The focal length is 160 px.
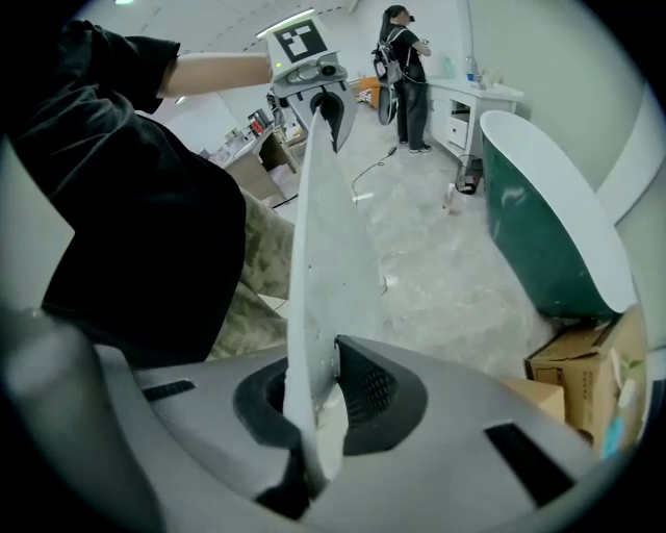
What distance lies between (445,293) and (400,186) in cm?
97.6

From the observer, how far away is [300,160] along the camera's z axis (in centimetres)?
213.5

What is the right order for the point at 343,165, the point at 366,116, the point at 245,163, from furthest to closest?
the point at 366,116 > the point at 343,165 > the point at 245,163

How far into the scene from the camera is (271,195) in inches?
61.16

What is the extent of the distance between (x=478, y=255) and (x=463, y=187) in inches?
24.26

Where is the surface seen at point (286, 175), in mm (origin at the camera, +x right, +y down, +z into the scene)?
(-698, -1253, 2068)

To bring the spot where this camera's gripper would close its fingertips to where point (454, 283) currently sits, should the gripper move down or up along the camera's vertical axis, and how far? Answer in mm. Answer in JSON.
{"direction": "down", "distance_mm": 82}

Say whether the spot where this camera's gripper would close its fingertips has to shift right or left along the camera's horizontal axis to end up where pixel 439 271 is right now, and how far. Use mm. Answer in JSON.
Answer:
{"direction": "right", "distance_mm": 665}

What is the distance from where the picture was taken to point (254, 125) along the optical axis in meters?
1.242

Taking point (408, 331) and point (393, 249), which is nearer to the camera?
point (408, 331)

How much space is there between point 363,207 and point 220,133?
16.189ft

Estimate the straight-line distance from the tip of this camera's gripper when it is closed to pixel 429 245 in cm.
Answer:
109.2

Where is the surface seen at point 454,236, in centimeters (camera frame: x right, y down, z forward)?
(82.7, -17.0, 92.7)

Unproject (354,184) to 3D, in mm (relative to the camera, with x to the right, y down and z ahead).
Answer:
(197, -770, 1479)

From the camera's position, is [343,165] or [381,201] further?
[343,165]

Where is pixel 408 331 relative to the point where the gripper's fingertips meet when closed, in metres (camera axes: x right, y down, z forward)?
(0.427, 0.347, 0.697)

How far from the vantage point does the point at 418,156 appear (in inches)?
54.10

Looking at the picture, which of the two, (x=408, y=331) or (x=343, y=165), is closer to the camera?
(x=408, y=331)

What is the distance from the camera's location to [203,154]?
3.131 m

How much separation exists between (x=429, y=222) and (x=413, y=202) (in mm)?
231

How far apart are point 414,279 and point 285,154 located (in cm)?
207.3

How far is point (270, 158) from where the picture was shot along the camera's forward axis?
179.8 cm

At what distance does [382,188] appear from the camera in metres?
1.330

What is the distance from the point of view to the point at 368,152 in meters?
1.667

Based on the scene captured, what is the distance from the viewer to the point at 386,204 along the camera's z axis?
1.237 m

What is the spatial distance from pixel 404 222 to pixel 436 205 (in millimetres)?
314

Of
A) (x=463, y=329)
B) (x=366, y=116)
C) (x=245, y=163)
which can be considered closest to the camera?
(x=463, y=329)
